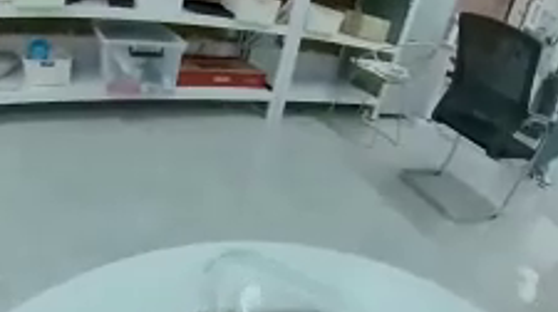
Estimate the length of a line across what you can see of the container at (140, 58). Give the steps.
Actual span ~ 39.1 cm
Edges: (102, 56), (182, 56)
Span in the image = 182 - 102 = 80 px
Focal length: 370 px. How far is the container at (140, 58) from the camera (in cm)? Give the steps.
Distance = focal length * actual span / span in the image = 370 * 39.1 / 80 = 180.8 cm
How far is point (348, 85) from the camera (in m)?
2.911
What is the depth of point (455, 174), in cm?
226.8
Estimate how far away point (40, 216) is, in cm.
127.0
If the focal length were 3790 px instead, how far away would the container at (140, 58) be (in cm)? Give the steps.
Distance = focal length * actual span / span in the image = 3790 * 39.1 / 80 = 1852.4 cm
